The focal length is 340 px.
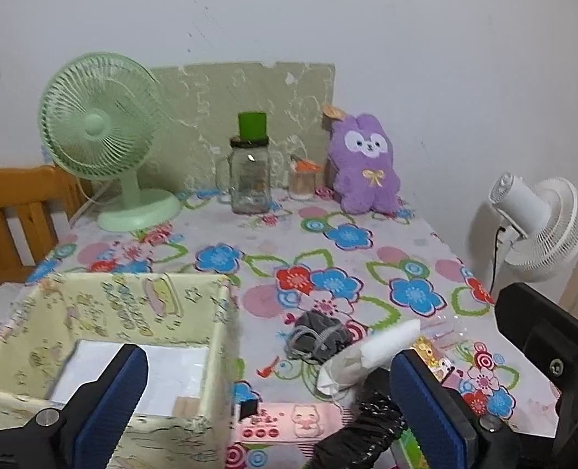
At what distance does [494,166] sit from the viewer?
2.641 feet

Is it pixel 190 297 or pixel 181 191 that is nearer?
pixel 190 297

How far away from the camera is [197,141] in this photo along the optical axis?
2.297 ft

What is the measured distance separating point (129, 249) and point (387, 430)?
0.470 metres

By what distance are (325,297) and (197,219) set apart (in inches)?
12.08

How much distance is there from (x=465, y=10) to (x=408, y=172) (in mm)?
454

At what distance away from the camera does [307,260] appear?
500mm

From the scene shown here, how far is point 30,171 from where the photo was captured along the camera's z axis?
62.3cm

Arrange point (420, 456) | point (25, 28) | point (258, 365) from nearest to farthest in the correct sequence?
point (420, 456) → point (258, 365) → point (25, 28)

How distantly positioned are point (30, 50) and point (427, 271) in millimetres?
933

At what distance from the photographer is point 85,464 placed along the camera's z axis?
55 mm

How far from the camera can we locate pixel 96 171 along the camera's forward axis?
488 mm

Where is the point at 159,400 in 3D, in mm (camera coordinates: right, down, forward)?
(-116, 150, 264)

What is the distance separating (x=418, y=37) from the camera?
0.635m

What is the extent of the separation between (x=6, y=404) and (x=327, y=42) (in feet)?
2.508

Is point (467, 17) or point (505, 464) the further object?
point (467, 17)

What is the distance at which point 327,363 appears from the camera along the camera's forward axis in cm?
28.6

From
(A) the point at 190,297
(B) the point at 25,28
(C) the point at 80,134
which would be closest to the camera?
(A) the point at 190,297

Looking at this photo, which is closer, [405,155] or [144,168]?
[144,168]

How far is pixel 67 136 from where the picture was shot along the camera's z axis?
43.6cm

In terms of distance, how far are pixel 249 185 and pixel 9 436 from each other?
0.579 meters

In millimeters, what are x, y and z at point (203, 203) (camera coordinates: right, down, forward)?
(-174, -64, 680)

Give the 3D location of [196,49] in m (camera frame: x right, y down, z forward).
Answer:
(-0.184, -0.385, 0.607)
